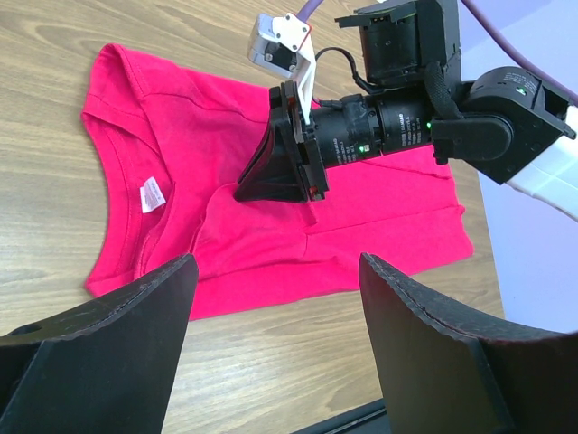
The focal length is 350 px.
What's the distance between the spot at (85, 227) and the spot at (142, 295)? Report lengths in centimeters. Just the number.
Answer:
24
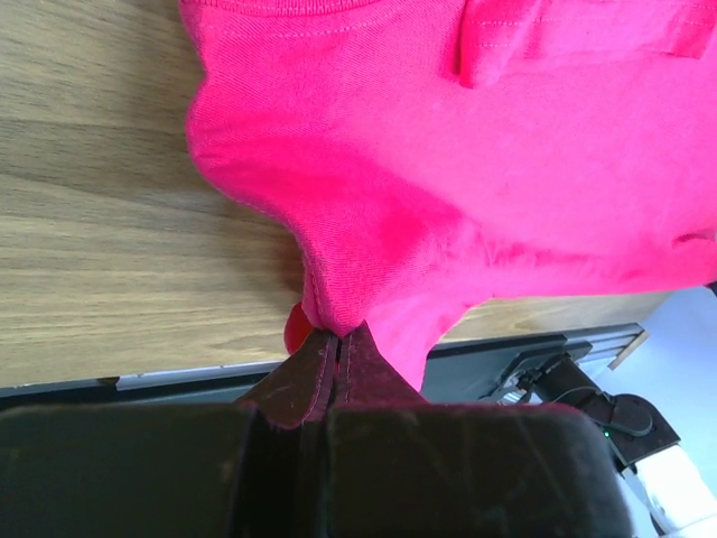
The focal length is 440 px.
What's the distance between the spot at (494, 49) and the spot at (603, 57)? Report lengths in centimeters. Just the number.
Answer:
8
